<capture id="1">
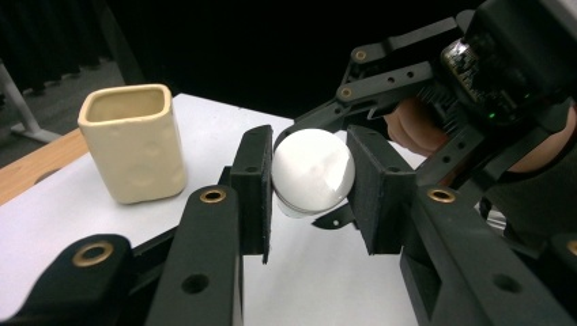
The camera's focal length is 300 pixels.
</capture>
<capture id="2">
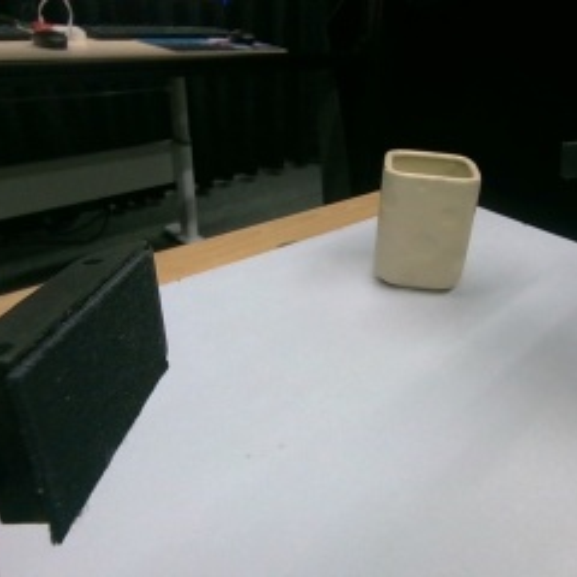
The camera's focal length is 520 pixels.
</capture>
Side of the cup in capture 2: right.
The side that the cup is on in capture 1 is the left.
